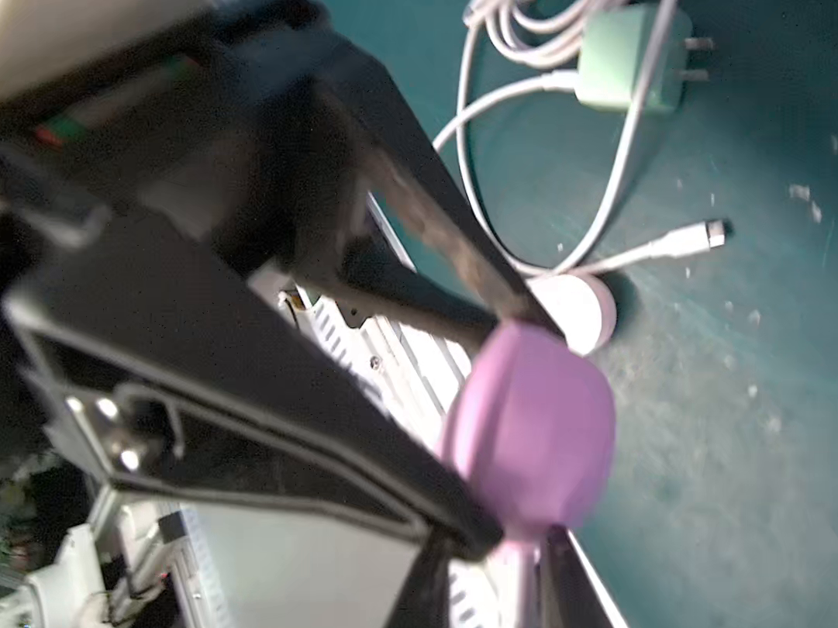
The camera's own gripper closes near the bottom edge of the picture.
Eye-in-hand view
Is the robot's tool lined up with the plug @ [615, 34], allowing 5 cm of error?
No.
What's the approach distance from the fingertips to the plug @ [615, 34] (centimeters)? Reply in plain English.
The gripper's remaining advance to be level with the plug @ [615, 34] is 20.1 cm.
